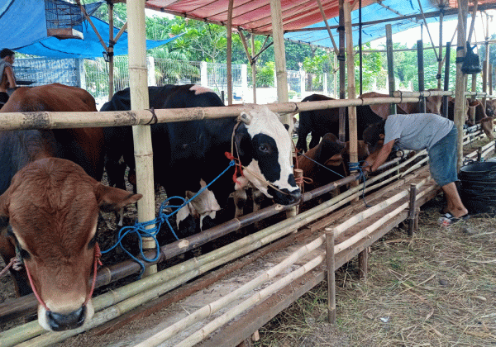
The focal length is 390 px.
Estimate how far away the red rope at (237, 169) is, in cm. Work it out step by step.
Opposite edges: (228, 152), (239, 184)
Physical span ≈ 28.2 cm
Span in pixels = √((239 - 228)² + (184 - 152)²) = 34 px
Distance = focal length · physical span / span in pixels = 390 · 28.2 / 34 = 323.5 cm
